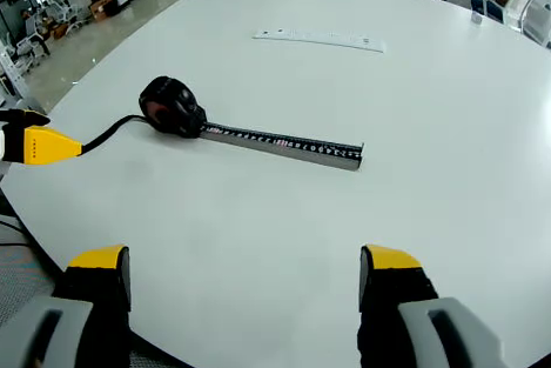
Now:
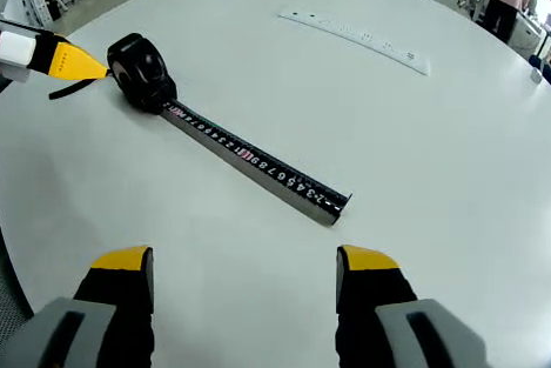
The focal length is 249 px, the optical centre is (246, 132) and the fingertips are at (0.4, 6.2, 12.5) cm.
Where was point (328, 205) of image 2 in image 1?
[350, 155]
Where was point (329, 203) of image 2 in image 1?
[351, 154]
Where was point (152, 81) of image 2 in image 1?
[189, 112]
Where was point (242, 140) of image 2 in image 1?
[275, 134]
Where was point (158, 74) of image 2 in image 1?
[193, 105]
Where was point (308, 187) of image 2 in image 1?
[333, 149]
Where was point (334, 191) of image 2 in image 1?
[351, 146]
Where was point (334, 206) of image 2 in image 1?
[355, 154]
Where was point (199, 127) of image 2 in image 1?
[238, 136]
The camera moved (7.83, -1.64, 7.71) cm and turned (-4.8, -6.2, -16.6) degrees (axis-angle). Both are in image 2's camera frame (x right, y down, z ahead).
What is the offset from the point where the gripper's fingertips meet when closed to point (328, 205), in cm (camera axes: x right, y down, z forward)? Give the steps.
In image 1: (350, 155)
Lens distortion: too large to triangulate
Depth ~ 19.2 cm
Right of the camera ~ 6.7 cm
Down from the camera ~ 6.0 cm
From the fingertips = (right, down, depth) - fingertips = (6.7, 6.0, 19.2) - (0.4, 6.2, 12.5) = (6.3, -0.2, 6.7) cm
Is that point where the fingertips would close? no
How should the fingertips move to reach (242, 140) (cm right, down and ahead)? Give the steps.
In image 1: (275, 134)
Lens distortion: small
Without the rotation = (275, 134) rotated by (4.8, 6.2, 16.6) degrees = (304, 126)
Shift in x = 304 - 242 = 62 px
Pixels from centre = 304 - 246 = 58 px
Depth = (focal length * move right - pixels from centre * move ahead) / shift = (249 * 7.83 - 58 * 7.71) / 62 = (1949.67 - 447.18) / 62 = 1502.49 / 62 = 24.2 cm
Right of the camera = (x - centre x) * depth / focal length = (242 - 246) * 24.2 / 249 = -0.4 cm
Down from the camera = (y - centre y) * depth / focal length = (140 - 132) * 24.2 / 249 = 0.8 cm
From the fingertips = (right, down, depth) - fingertips = (-0.4, 0.8, 24.2) - (0.4, 6.2, 12.5) = (-0.8, -5.4, 11.7) cm
Is that point where the fingertips would close? no
